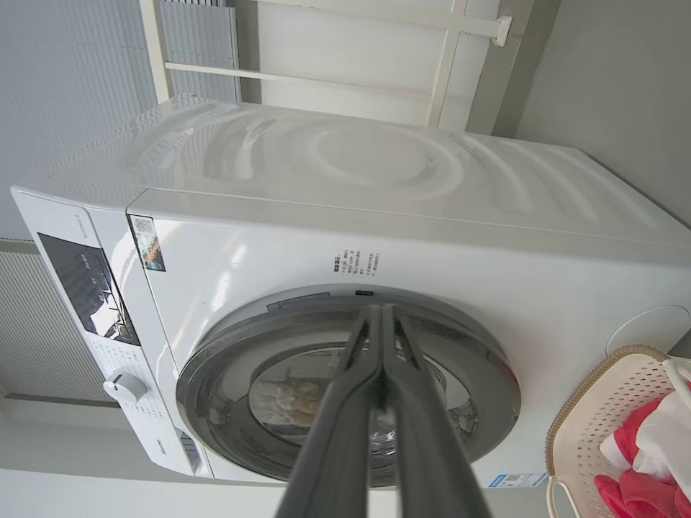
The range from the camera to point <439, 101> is 108.0 centimetres.
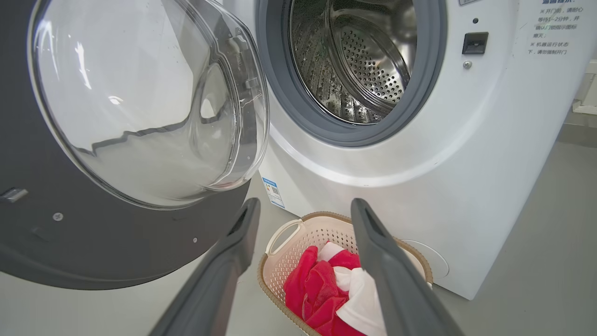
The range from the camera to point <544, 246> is 48.8 centimetres.
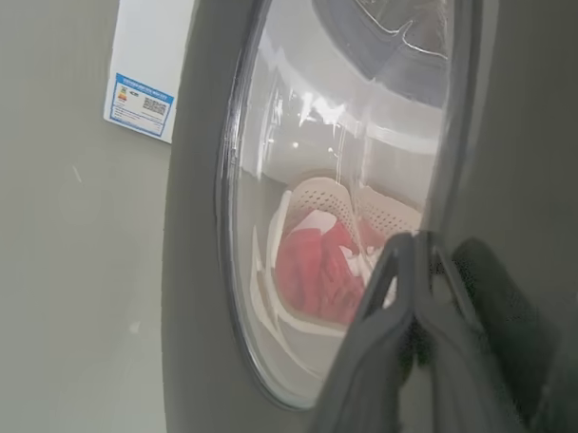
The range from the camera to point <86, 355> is 66.9 centimetres.
